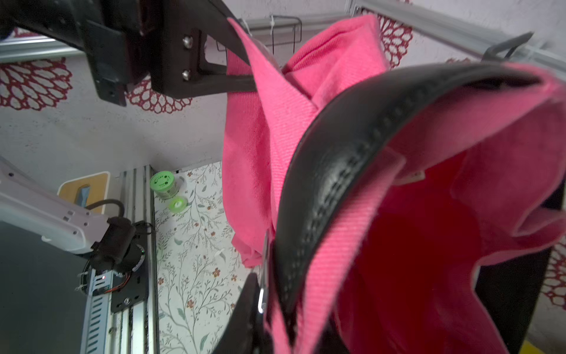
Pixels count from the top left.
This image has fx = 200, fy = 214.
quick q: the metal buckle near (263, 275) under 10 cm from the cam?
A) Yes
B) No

A

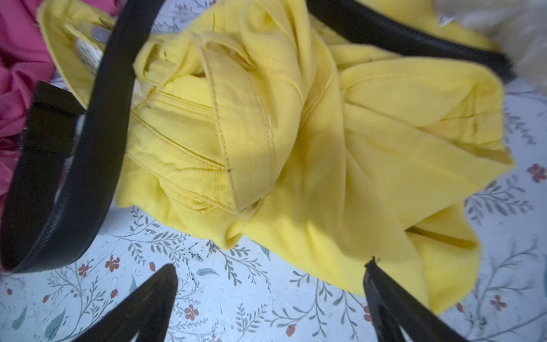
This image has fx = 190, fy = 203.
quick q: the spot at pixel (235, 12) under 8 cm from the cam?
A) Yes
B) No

B

